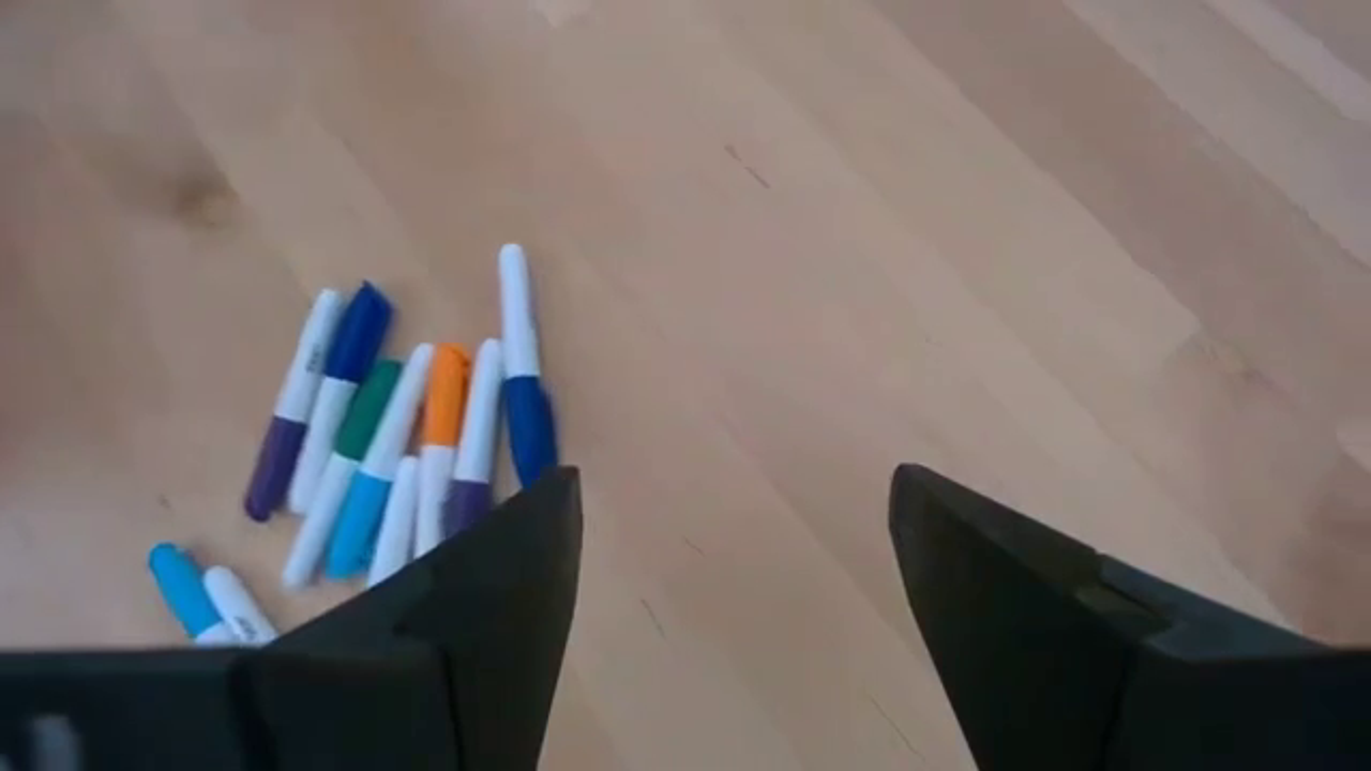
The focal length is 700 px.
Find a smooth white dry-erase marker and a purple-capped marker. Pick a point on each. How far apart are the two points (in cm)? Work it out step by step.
Smooth white dry-erase marker: at (365, 504), depth ≈ 24.2 cm
Purple-capped marker: at (279, 452), depth ≈ 25.0 cm
Difference across the image ≈ 3.9 cm
Depth difference = 25.0 - 24.2 = 0.8 cm
Distance = √(difference across the image² + depth difference²) = √(3.9² + 0.8²) = 4.0 cm
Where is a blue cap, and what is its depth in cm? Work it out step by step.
Position in the image: (365, 324)
Opposite edges: (342, 377), (377, 290)
Size in the image = √((377 - 342)² + (377 - 290)²) = 94 px
Real size ≈ 3.5 cm
Distance from the camera = focal length · real size / size in the image = 700 · 3.5 / 94 = 26.1 cm
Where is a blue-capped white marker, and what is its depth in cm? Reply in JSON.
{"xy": [525, 397], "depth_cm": 24.1}
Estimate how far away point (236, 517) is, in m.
0.26
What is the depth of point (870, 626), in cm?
22.0
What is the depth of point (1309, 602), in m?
0.20
